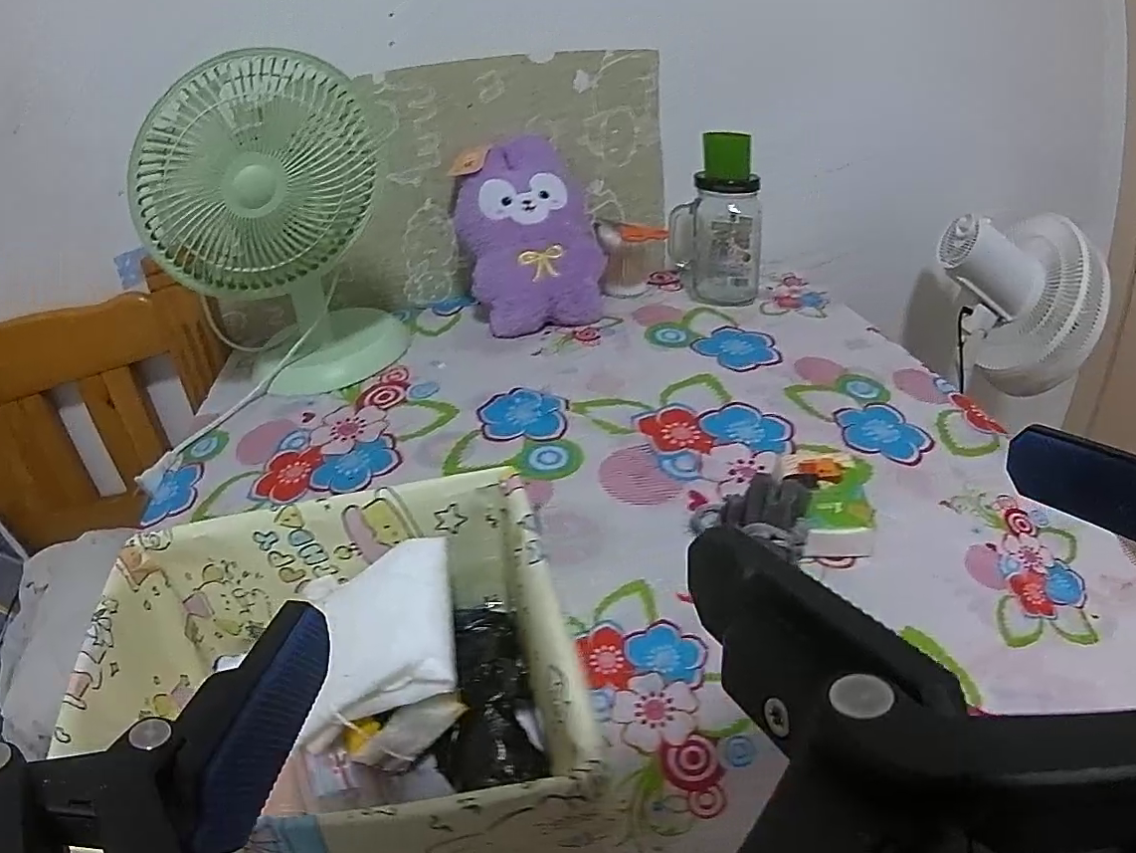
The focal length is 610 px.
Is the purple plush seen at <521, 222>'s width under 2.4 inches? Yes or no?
no
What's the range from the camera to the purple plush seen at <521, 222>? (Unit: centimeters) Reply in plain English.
From the lens, the purple plush seen at <521, 222> is about 58.0 centimeters away.
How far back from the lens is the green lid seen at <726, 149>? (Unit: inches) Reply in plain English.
From the viewpoint of this photo, the green lid seen at <726, 149> is 21.6 inches away.
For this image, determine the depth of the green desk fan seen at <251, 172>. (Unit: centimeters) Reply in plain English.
The estimated depth of the green desk fan seen at <251, 172> from the camera is 39.4 centimeters.
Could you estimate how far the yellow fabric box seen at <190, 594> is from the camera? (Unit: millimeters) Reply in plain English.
From where the picture was taken, the yellow fabric box seen at <190, 594> is about 262 millimeters away.
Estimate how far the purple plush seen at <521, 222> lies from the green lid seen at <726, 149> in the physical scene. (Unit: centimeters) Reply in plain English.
Straight-line distance, the green lid seen at <726, 149> to the purple plush seen at <521, 222>: 22.4 centimeters.
